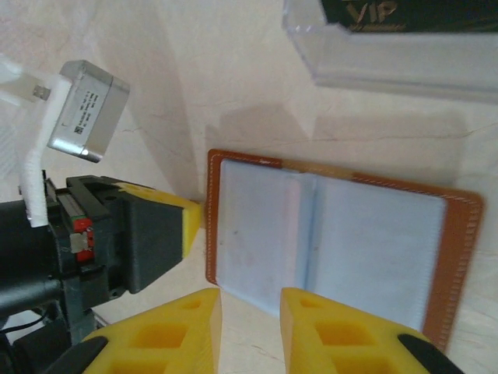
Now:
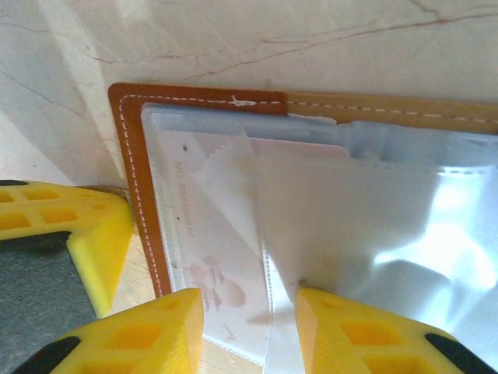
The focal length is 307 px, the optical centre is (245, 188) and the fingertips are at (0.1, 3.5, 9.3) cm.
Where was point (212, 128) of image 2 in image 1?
[250, 172]
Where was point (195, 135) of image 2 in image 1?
[243, 173]
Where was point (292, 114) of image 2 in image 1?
[283, 168]
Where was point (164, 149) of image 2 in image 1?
[227, 180]
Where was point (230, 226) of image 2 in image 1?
[252, 219]
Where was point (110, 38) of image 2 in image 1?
[213, 130]
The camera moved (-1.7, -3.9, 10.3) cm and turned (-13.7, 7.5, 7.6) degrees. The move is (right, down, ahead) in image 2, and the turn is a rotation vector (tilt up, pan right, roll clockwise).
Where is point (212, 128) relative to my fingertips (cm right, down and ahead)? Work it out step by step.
In image 1: (250, 172)
Lens distortion: small
Corrected for the turn = (250, 172) rotated by (13.7, -7.5, -7.6) degrees = (202, 98)
Disparity in y = 98 - 128 = -30 px
Pixels from centre = 98 - 188 = -90 px
Depth = (focal length × move down - pixels from centre × move ahead) / disparity = (307 × (-3.9) - (-90) × 10.3) / (-30) = (-1197.3 - (-927)) / (-30) = -270.3 / (-30) = 9.0 cm
Right of the camera = (x - centre x) × depth / focal length = (212 - 245) × 9.0 / 307 = -1.0 cm
Down from the camera = (y - centre y) × depth / focal length = (128 - 188) × 9.0 / 307 = -1.8 cm
From the fingertips = (right, down, depth) - fingertips = (-1.0, -1.8, 9.0) - (0.1, 3.5, 9.3) = (-1.1, -5.3, -0.3) cm
If I closed now, would that point be between the fingertips? no
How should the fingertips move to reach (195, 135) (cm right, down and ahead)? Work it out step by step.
In image 1: (243, 173)
Lens distortion: small
Corrected for the turn = (243, 173) rotated by (13.7, -7.5, -7.6) degrees = (194, 100)
Disparity in y = 100 - 135 = -35 px
Pixels from centre = 100 - 188 = -88 px
Depth = (focal length × move down - pixels from centre × move ahead) / disparity = (307 × (-3.9) - (-88) × 10.3) / (-35) = (-1197.3 - (-906.4)) / (-35) = -290.9 / (-35) = 8.3 cm
Right of the camera = (x - centre x) × depth / focal length = (195 - 245) × 8.3 / 307 = -1.4 cm
Down from the camera = (y - centre y) × depth / focal length = (135 - 188) × 8.3 / 307 = -1.4 cm
From the fingertips = (right, down, depth) - fingertips = (-1.4, -1.4, 8.3) - (0.1, 3.5, 9.3) = (-1.5, -4.9, -1.0) cm
If I closed now, would that point be between the fingertips? no
